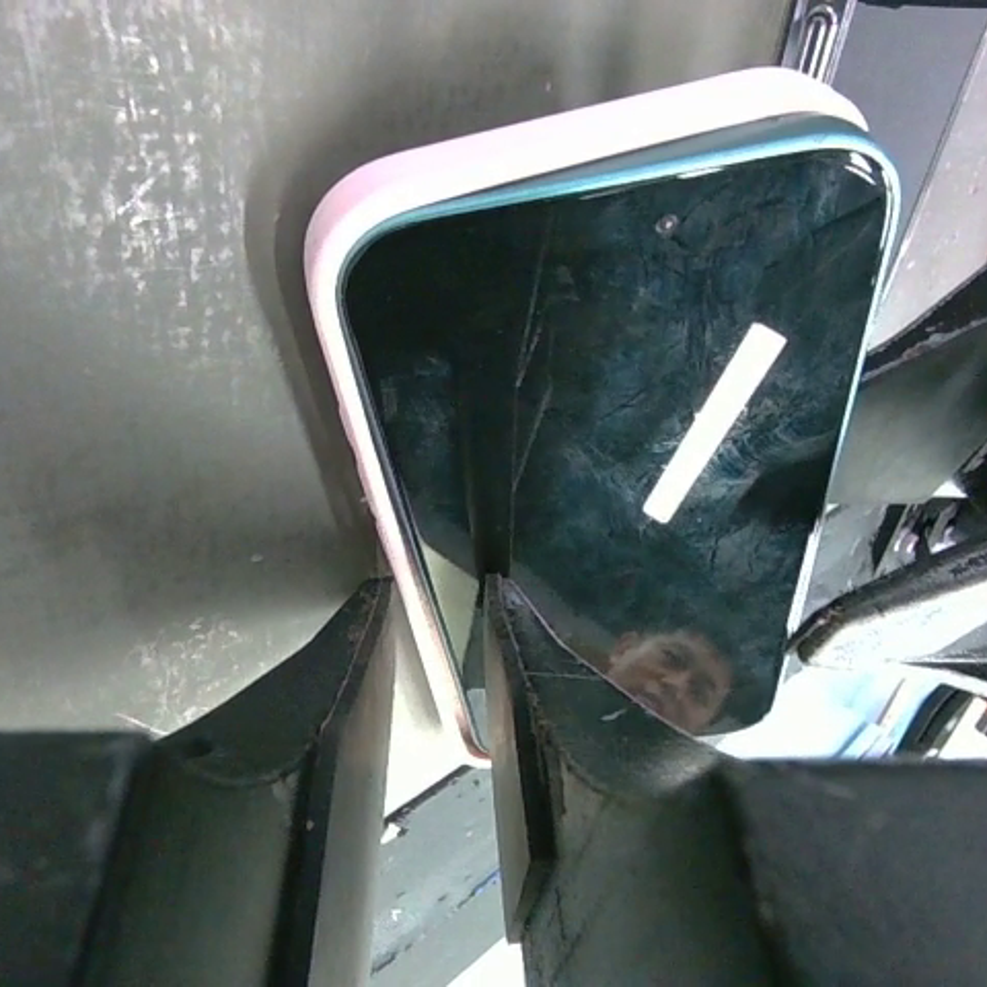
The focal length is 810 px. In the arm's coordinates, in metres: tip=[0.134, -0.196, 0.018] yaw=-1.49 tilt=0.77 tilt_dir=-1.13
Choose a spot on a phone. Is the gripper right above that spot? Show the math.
Phone: pixel (593, 317)
Going straight down, the gripper lands at: (437, 598)
Error right in the picture: about 0.015 m
Error up in the picture: about 0.056 m
Picture right, in the arm's axes = (cos(yaw), sin(yaw)) = (cos(-1.49), sin(-1.49)) = (0.081, -0.997)
Picture up, in the arm's axes = (-sin(yaw), cos(yaw)) = (0.997, 0.081)
Move = error right * picture right + error up * picture up = 0.015 * (0.081, -0.997) + 0.056 * (0.997, 0.081) = (0.057, -0.010) m
Goal = tip + move = (0.134, -0.196) + (0.057, -0.010) = (0.191, -0.206) m
Distance to move = sqrt(0.057^2 + (-0.010)^2) = 0.058 m
Lined up (within 0.02 m)? 0.058 >= 0.02, so no
